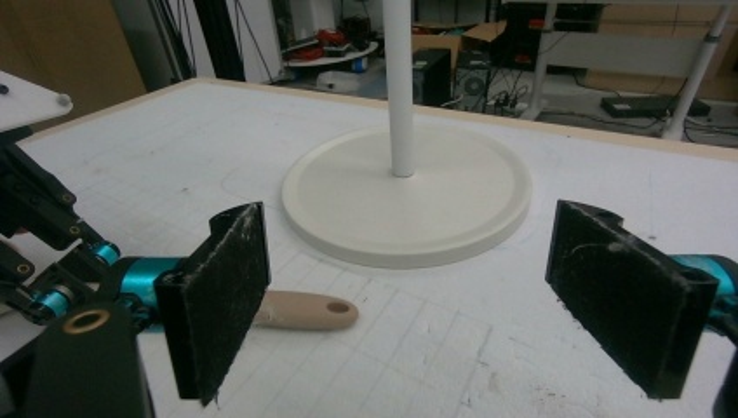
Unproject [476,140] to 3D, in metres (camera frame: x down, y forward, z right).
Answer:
(-0.066, 0.366, 0.103)

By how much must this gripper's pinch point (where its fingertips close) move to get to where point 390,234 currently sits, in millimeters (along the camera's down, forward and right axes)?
(11, 148, 6)

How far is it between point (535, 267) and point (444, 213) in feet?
0.230

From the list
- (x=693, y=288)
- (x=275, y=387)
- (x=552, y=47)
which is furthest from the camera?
(x=552, y=47)

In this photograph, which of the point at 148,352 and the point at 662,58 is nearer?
the point at 148,352

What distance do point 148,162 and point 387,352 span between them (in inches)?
13.70

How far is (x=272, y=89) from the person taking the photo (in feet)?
1.939

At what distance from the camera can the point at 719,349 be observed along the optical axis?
18.6 centimetres

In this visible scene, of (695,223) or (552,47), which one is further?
(552,47)

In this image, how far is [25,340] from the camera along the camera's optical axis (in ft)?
0.724

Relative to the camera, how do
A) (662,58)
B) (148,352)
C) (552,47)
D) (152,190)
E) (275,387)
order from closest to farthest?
(275,387), (148,352), (152,190), (662,58), (552,47)

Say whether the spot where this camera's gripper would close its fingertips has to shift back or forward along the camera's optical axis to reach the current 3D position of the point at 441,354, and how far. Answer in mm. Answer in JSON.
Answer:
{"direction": "forward", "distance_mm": 83}

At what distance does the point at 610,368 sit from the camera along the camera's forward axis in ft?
0.596

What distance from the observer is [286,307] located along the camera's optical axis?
0.687ft

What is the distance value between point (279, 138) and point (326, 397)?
1.034ft

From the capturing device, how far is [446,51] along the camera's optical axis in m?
1.875

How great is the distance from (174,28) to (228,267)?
4.864 ft

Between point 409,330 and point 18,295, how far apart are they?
210mm

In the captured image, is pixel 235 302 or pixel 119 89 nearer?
pixel 235 302

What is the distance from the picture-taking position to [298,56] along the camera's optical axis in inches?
115.08

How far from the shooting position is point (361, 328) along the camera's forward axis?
0.212 m

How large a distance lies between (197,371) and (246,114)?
1.600 feet

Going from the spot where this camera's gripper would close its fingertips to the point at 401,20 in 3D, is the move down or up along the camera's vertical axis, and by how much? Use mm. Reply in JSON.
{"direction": "up", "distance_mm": 133}

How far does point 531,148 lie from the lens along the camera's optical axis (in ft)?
1.201

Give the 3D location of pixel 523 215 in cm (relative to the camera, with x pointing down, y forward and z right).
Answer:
(0.5, 27.2, 11.1)

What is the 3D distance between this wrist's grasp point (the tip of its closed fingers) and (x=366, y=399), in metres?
0.107

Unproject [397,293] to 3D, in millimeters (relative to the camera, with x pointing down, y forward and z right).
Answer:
(52, 231, 17)
